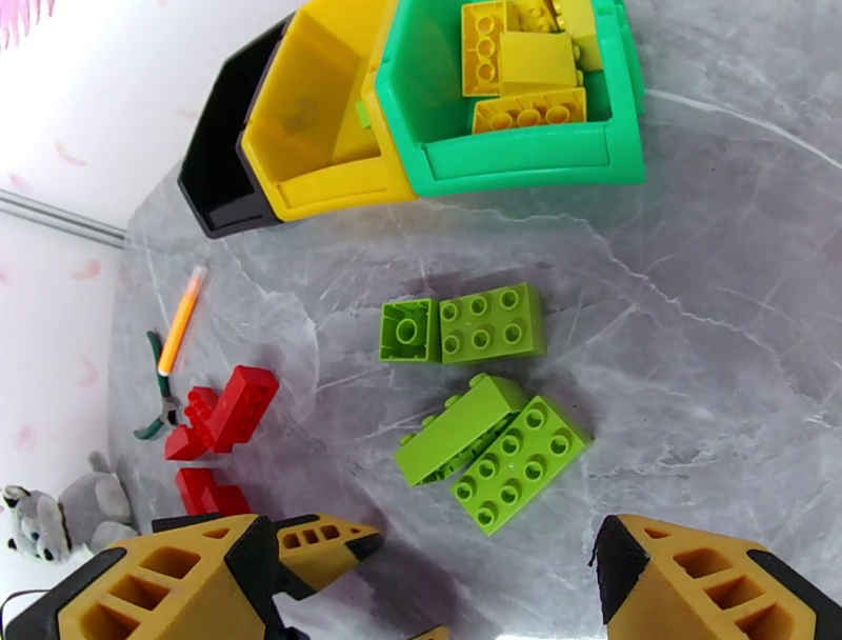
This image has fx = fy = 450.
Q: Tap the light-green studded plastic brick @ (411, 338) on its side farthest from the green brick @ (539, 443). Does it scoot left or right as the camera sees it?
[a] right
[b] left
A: a
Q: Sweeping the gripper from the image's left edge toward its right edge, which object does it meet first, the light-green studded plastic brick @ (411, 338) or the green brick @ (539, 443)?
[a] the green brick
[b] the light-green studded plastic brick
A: b
